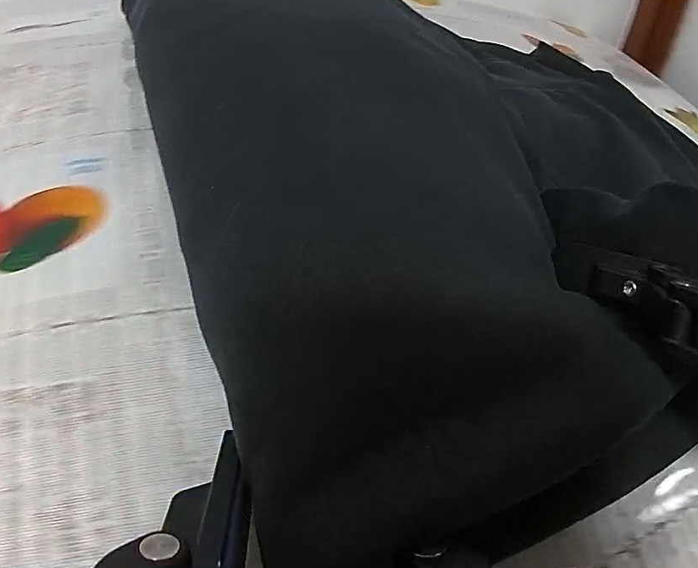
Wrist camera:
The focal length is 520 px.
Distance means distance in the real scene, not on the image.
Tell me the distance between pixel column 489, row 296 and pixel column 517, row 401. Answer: 2.0 cm
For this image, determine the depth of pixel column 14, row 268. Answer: 15.2 cm
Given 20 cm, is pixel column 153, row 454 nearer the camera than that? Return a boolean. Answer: true
